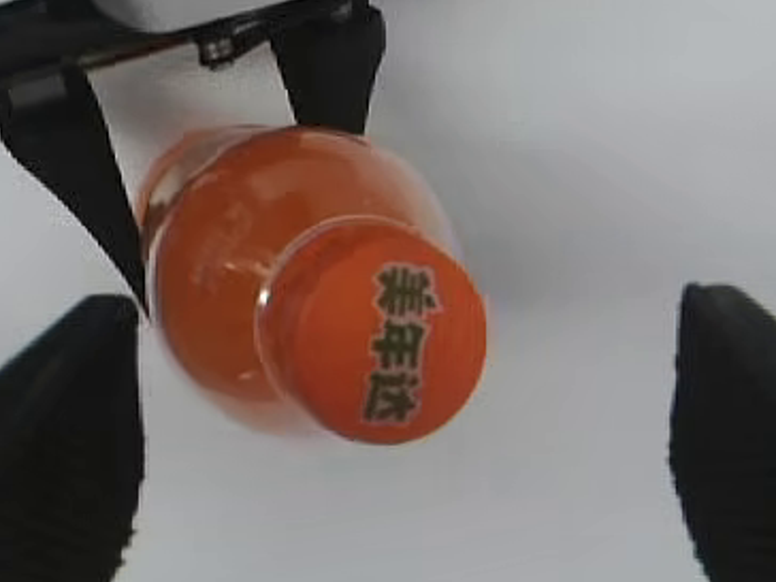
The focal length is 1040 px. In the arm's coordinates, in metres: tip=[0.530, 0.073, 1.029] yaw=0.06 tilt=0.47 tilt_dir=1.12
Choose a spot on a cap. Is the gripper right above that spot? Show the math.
Cap: at (380, 331)
Going straight down, the gripper lands at: (376, 336)
Error right in the picture ≈ 0.001 m
Error up in the picture ≈ 0.001 m
Picture right, in the arm's axes = (cos(yaw), sin(yaw)) = (cos(0.06), sin(0.06)) = (0.998, 0.060)
Picture up, in the arm's axes = (-sin(yaw), cos(yaw)) = (-0.060, 0.998)
Move = error right × picture right + error up × picture up = 0.001 × (0.998, 0.060) + 0.001 × (-0.060, 0.998) = (0.001, 0.001) m
Goal = tip + move = (0.530, 0.073) + (0.001, 0.001) = (0.531, 0.074) m
Length of the move = √(0.001² + 0.001²) = 0.001 m
Lined up (within 0.02 m)? 0.001 < 0.02, so yes
